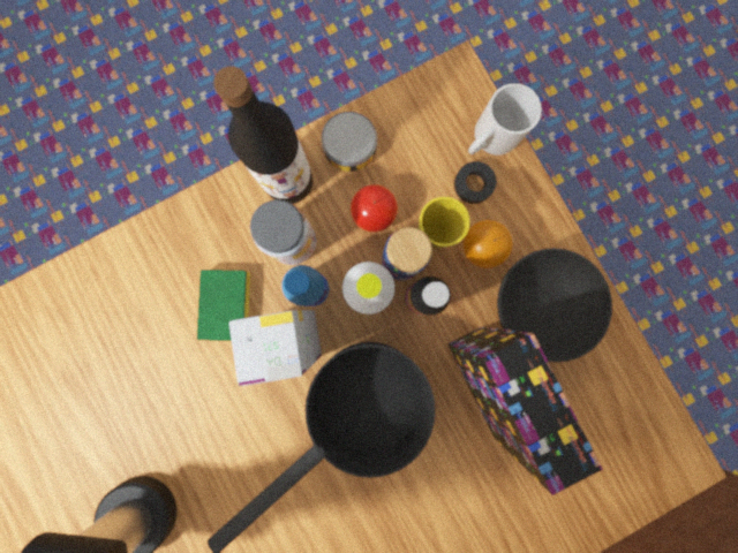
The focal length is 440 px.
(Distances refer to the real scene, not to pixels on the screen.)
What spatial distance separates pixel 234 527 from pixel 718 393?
174.1 centimetres

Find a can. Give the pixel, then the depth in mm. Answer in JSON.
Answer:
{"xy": [349, 141], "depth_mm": 666}

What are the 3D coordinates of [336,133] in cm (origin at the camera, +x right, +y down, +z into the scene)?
(-4.9, -21.6, 66.7)

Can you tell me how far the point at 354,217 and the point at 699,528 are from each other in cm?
64.0

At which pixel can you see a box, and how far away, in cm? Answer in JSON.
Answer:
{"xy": [525, 406], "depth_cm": 46.3}

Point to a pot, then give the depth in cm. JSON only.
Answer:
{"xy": [353, 424], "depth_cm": 66.4}

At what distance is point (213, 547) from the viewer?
0.534 meters

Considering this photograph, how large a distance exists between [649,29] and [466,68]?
4.748ft

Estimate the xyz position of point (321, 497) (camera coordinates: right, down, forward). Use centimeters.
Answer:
(-7.1, 32.8, 65.9)

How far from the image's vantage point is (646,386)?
0.675 metres

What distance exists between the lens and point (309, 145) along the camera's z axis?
701mm

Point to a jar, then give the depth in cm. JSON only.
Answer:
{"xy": [283, 232], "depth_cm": 55.8}

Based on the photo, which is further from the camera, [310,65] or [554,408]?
[310,65]

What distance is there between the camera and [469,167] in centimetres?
68.1

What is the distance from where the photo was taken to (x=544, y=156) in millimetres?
1632

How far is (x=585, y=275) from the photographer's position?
0.652 m

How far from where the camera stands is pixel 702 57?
166.6 cm

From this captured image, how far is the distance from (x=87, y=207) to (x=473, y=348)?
5.244 feet

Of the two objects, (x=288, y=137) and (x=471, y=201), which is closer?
(x=288, y=137)

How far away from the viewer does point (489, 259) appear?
632mm

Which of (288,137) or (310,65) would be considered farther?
(310,65)
